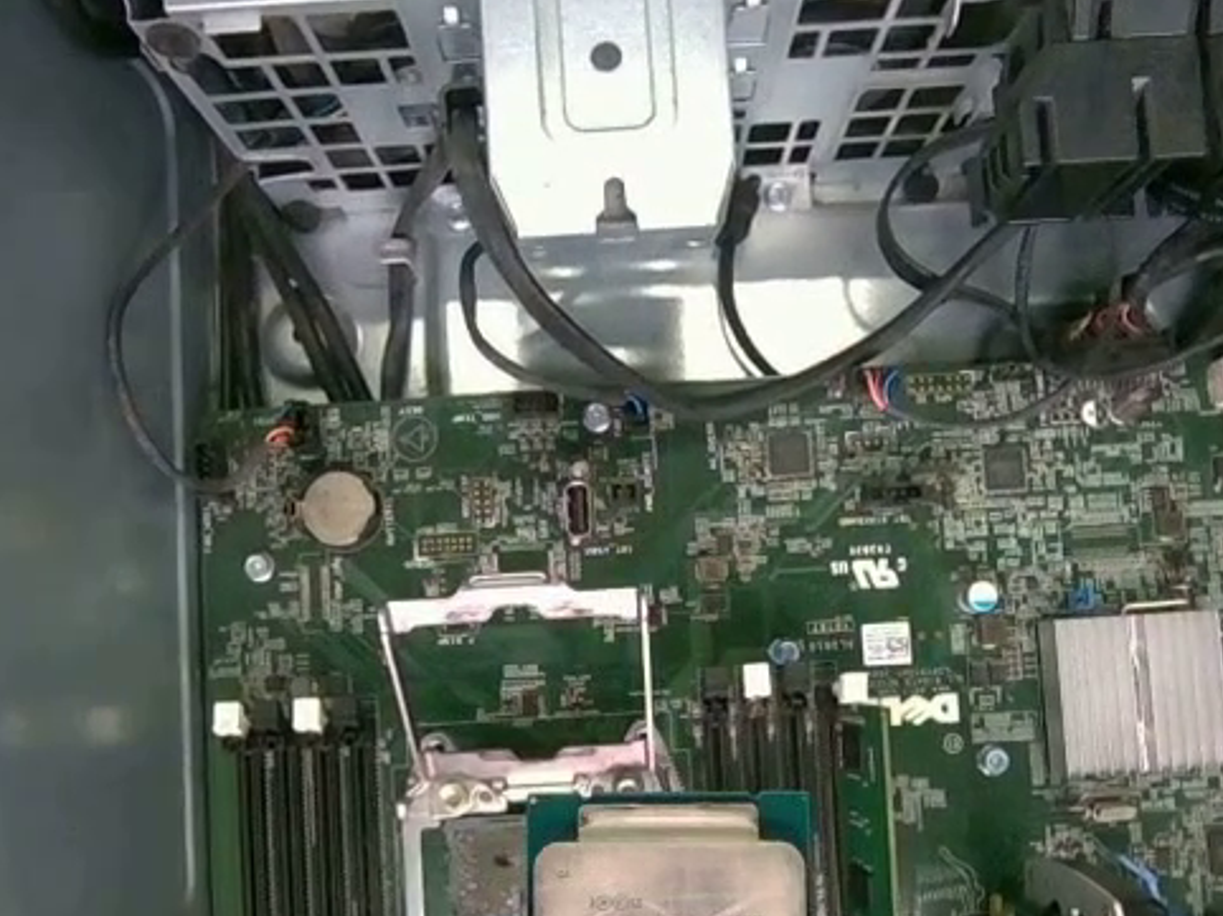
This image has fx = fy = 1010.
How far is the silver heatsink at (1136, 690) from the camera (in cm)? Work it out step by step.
True span ≈ 4.2 cm
Edges: (1130, 616), (1144, 777)
Span in the image = √((1144 − 1130)² + (777 − 616)²) = 162 px
Distance = focal length × true span ÷ span in the image = 1010 × 4.2 ÷ 162 = 26.2 cm
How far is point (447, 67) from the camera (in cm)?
22.7
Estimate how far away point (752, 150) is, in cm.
27.6
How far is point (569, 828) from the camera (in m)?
0.162
